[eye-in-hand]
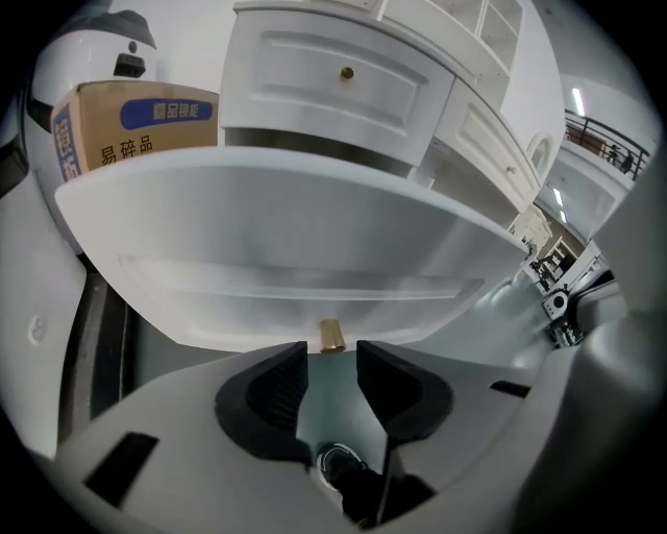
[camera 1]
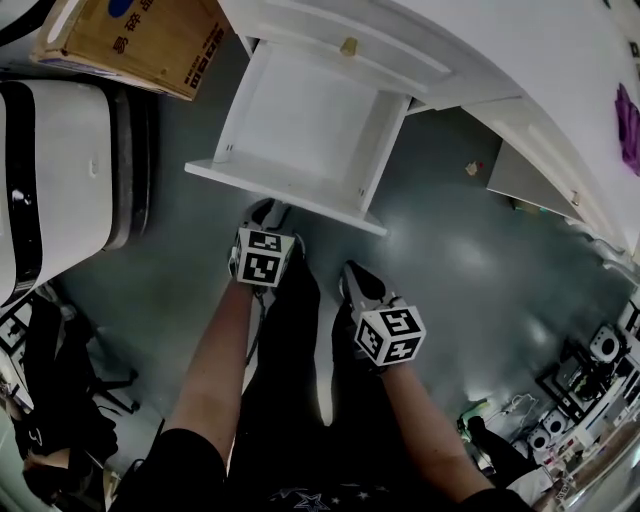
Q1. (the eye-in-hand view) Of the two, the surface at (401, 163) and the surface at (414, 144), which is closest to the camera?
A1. surface at (414, 144)

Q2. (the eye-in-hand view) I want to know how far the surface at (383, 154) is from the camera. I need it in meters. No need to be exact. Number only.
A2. 0.27

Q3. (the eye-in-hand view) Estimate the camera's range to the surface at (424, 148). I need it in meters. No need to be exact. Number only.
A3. 0.24

